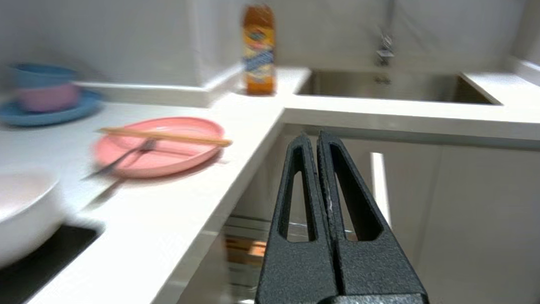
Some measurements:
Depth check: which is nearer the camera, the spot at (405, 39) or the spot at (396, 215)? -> That would be the spot at (396, 215).
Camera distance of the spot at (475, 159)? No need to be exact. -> Around 715mm.
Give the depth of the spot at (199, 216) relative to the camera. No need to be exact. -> Depth: 369mm.
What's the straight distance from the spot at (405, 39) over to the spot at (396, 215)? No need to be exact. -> Around 703mm.
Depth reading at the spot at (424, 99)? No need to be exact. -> The spot at (424, 99) sits about 1118mm away.
